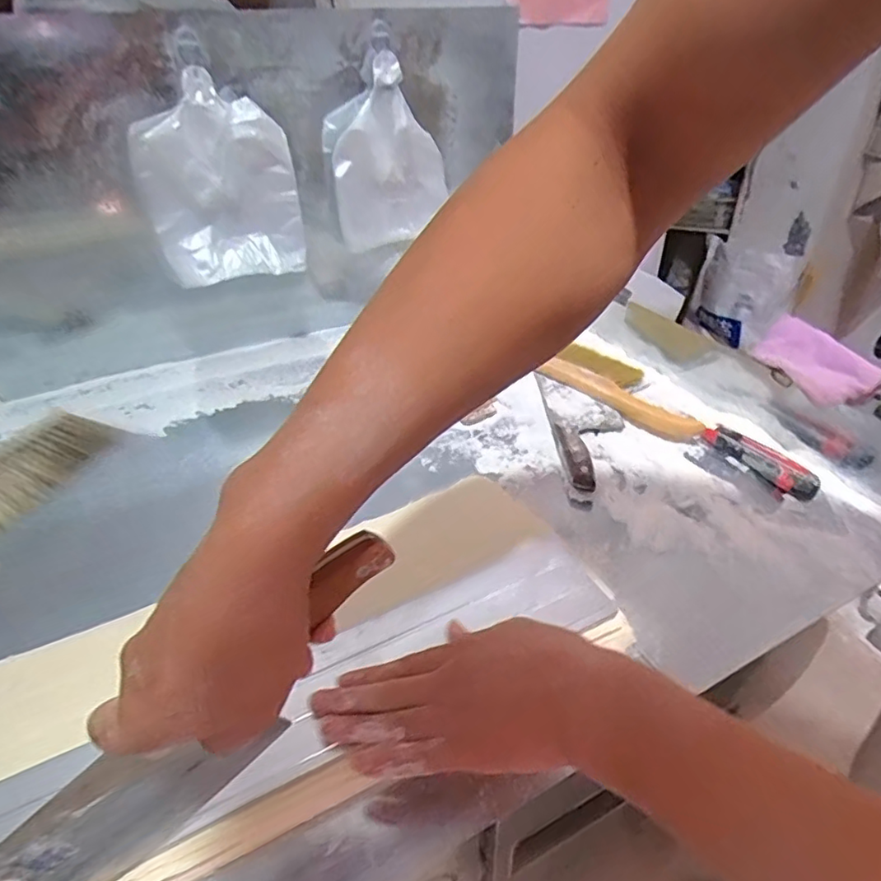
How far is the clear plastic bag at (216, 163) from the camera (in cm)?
78.3
